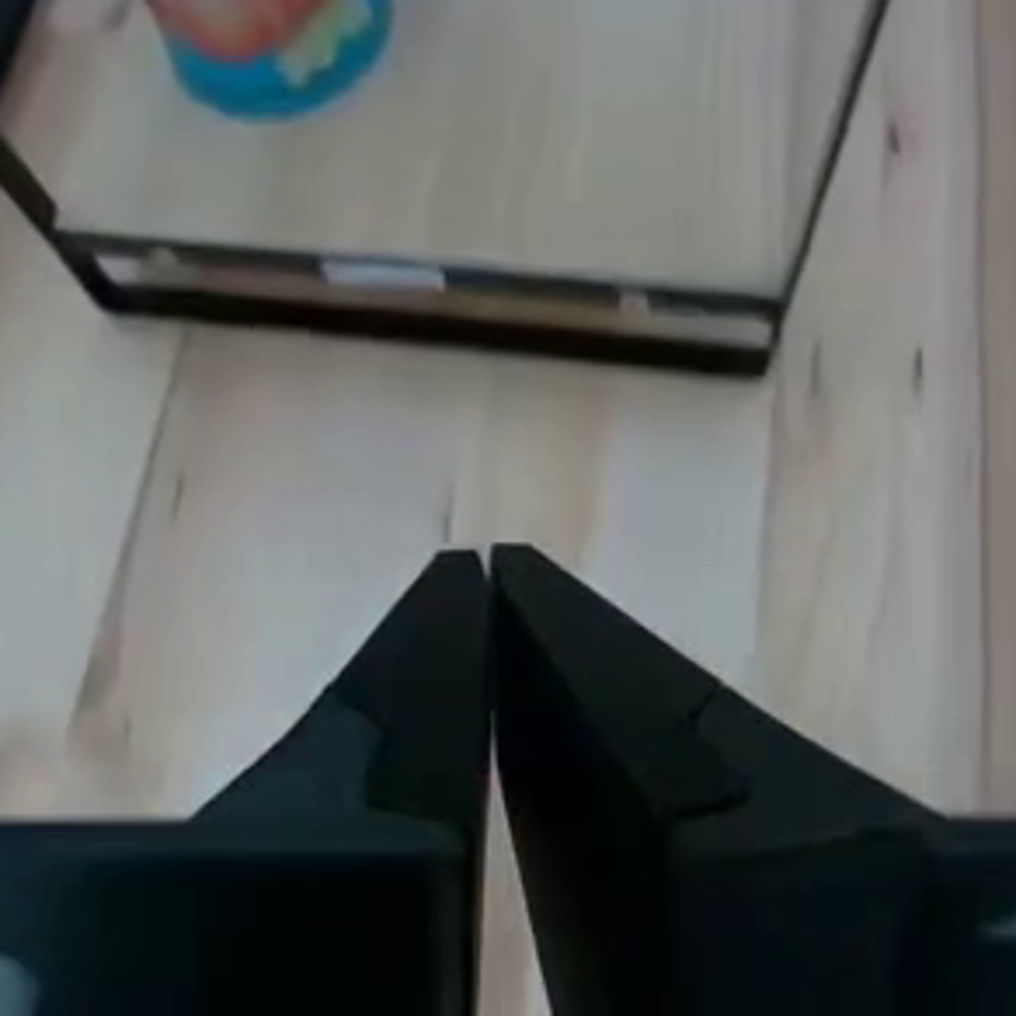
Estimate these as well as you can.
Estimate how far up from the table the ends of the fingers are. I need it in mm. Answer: roughly 193 millimeters
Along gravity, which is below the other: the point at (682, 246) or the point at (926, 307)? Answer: the point at (926, 307)
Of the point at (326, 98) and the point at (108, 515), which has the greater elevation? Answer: the point at (326, 98)
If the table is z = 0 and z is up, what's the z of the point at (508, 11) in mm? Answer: roughly 46 millimeters
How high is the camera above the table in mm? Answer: roughly 301 millimeters
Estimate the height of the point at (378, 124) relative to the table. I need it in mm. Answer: roughly 46 millimeters
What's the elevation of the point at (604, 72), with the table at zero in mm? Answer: roughly 46 millimeters
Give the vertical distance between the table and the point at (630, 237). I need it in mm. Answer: roughly 46 millimeters
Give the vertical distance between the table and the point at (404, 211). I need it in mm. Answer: roughly 46 millimeters
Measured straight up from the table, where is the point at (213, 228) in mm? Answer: roughly 47 millimeters
